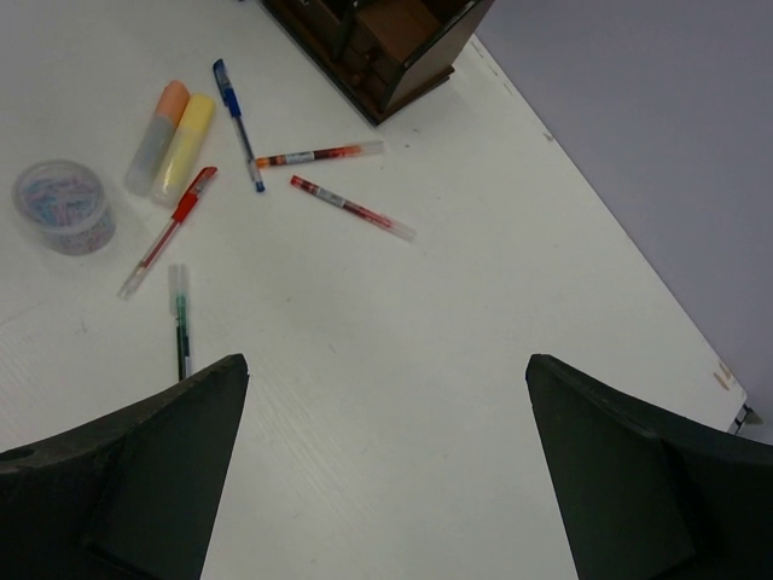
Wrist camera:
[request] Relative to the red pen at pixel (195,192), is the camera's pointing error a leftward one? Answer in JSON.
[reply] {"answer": "no"}
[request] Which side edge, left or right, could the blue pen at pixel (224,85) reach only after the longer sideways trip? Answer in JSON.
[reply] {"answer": "right"}
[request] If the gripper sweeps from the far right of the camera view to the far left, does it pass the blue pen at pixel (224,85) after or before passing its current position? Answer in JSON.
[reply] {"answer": "after"}
